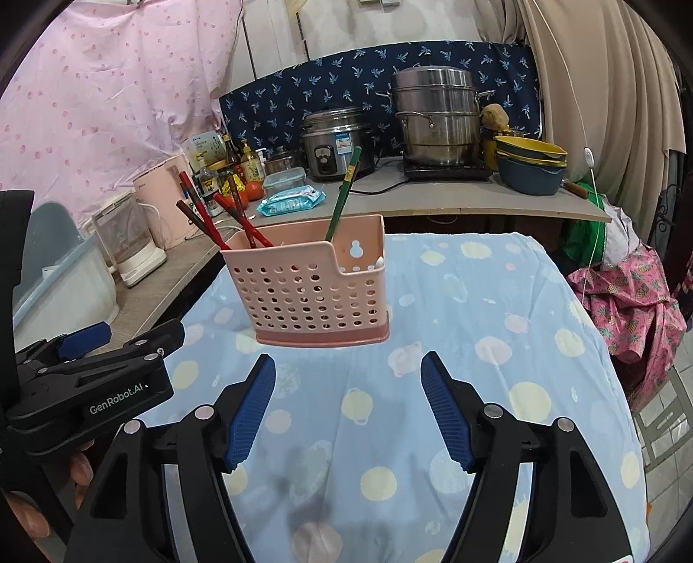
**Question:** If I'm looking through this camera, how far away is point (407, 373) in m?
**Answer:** ~0.29 m

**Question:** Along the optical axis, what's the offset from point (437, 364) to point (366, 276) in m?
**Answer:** ~0.18 m

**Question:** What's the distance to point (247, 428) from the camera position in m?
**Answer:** ~0.08 m

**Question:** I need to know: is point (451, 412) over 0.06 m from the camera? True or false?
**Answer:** true

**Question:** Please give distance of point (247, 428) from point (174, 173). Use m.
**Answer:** ~0.78 m

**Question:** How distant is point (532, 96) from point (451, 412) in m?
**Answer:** ~1.21 m

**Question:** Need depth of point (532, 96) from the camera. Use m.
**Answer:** ~0.65 m

